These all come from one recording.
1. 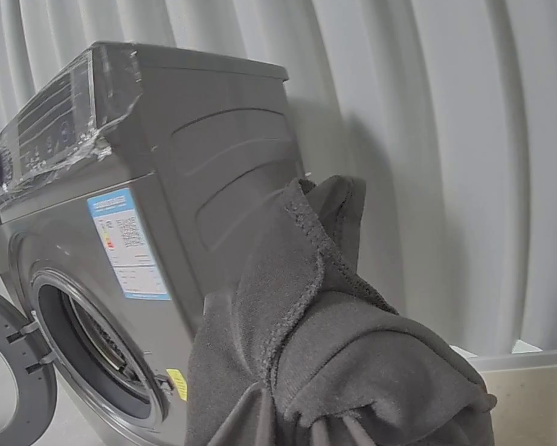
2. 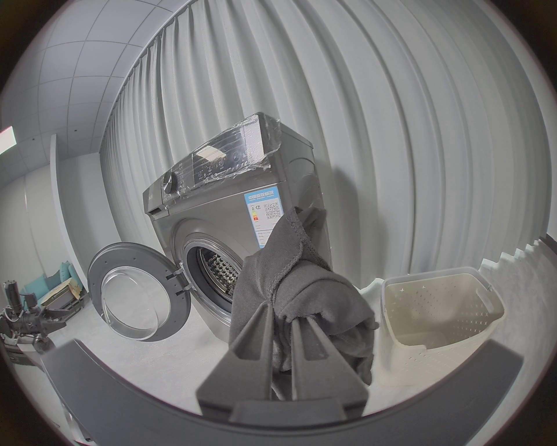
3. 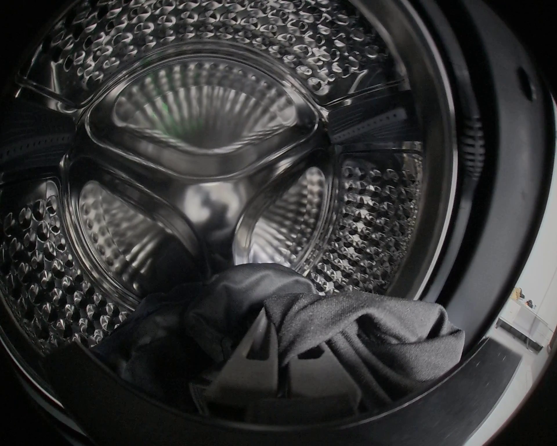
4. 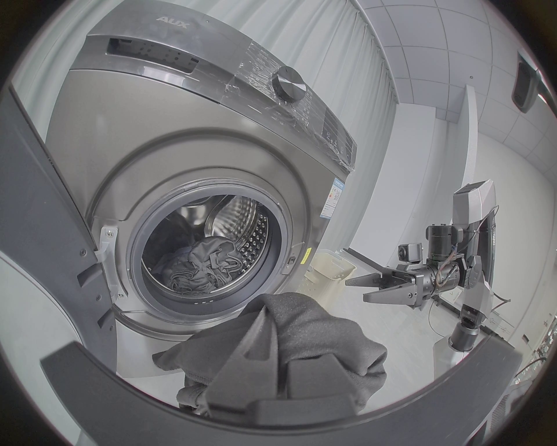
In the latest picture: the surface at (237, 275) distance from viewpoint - 458mm
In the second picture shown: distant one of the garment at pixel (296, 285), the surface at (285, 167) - The surface at (285, 167)
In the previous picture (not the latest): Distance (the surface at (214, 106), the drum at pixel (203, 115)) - 24mm
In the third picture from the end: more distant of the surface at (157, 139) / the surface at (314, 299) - The surface at (157, 139)
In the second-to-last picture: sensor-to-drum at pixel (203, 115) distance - 174mm
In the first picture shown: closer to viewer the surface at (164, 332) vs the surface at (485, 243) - The surface at (164, 332)
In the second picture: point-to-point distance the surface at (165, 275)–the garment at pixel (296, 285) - 608mm
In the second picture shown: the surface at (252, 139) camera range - 223mm
